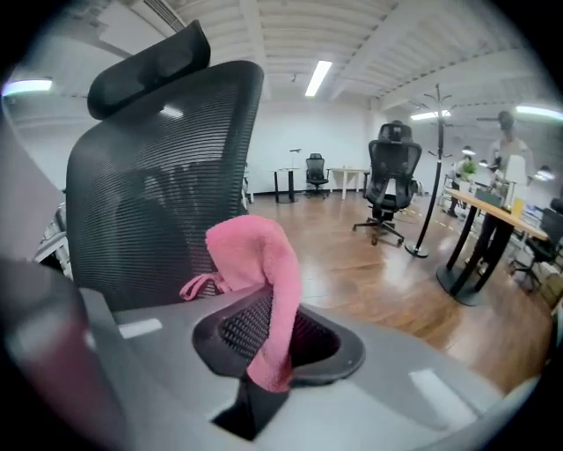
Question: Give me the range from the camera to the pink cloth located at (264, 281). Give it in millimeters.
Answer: It's about 107 millimeters away.

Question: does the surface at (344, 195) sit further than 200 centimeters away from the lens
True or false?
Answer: true

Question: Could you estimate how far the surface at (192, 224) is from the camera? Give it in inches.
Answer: The camera is 4.8 inches from the surface at (192, 224).

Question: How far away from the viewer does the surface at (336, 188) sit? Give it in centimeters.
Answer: Depth: 365.0 centimeters.

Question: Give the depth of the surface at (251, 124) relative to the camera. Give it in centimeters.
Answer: I'd estimate 13.3 centimeters.

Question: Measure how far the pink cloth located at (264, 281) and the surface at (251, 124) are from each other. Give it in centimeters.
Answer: I get 16.9 centimeters.

